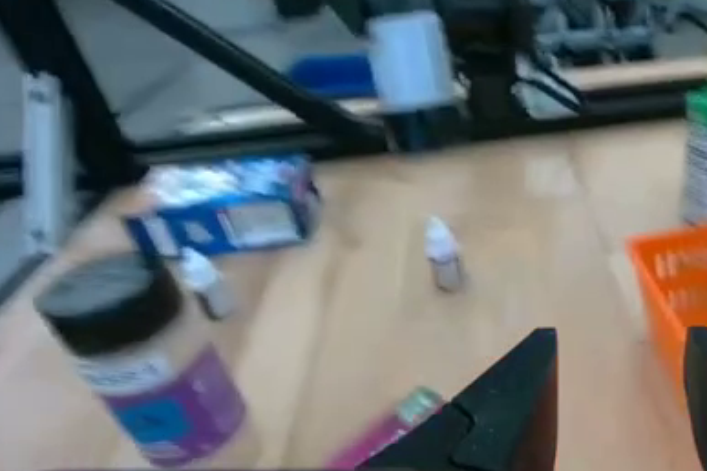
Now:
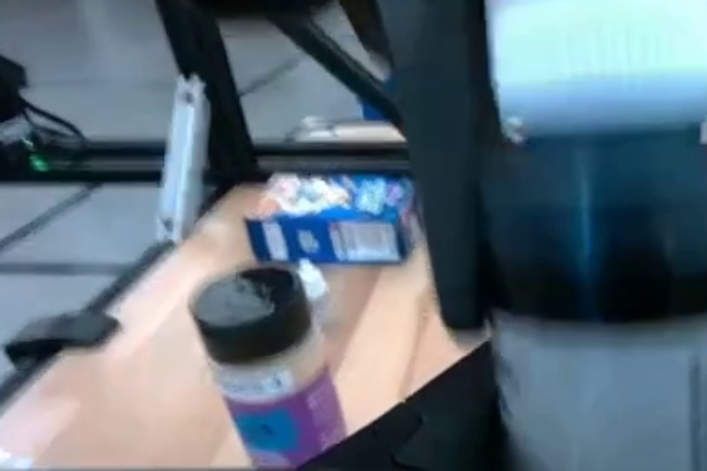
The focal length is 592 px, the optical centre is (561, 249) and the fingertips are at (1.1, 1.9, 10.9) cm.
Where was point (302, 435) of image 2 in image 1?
[194, 420]
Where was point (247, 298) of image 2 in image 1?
[102, 285]
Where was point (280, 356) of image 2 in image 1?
[150, 342]
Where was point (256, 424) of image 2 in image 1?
[139, 416]
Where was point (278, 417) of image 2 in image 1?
[162, 405]
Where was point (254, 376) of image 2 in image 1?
[123, 366]
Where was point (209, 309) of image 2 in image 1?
[59, 302]
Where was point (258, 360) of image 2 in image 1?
[124, 348]
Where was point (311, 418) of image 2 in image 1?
[198, 402]
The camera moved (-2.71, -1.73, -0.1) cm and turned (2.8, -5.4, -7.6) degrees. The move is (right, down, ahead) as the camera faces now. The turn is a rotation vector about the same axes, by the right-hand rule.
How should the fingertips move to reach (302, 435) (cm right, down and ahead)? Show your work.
In image 1: (194, 420)
Lens distortion: small
Corrected for the turn = (194, 420) rotated by (-2.8, 5.4, 7.6) degrees = (243, 397)
Disparity in x = 243 − 302 = -59 px
Pixels from centre = 243 − 561 = -318 px
Depth = (focal length × move right − pixels from centre × move ahead) / disparity = (592 × (-2.71) − (-318) × (-0.1)) / (-59) = (-1604.32 − 31.8) / (-59) = -1636.12 / (-59) = 27.7 cm
Right of the camera ≈ -12.2 cm
Down from the camera ≈ 8.8 cm
From the fingertips = (right, down, depth) − fingertips = (-12.2, 8.8, 27.7) − (1.1, 1.9, 10.9) = (-13.3, 6.9, 16.8) cm
Between the fingers? no
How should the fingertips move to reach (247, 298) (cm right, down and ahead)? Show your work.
In image 1: (102, 285)
Lens distortion: small
Corrected for the turn = (102, 285) rotated by (-2.8, 5.4, 7.6) degrees = (182, 257)
Disparity in x = 182 − 247 = -65 px
Pixels from centre = 182 − 561 = -379 px
Depth = (focal length × move right − pixels from centre × move ahead) / disparity = (592 × (-2.71) − (-379) × (-0.1)) / (-65) = (-1604.32 − 37.9) / (-65) = -1642.22 / (-65) = 25.3 cm
Right of the camera = (x − centre x) × depth / focal length = (247 − 561) × 25.3 / 592 = -13.4 cm
Down from the camera = (y − centre y) × depth / focal length = (298 − 249) × 25.3 / 592 = 2.1 cm
From the fingertips = (right, down, depth) − fingertips = (-13.4, 2.1, 25.3) − (1.1, 1.9, 10.9) = (-14.5, 0.2, 14.4) cm
Between the fingers? no
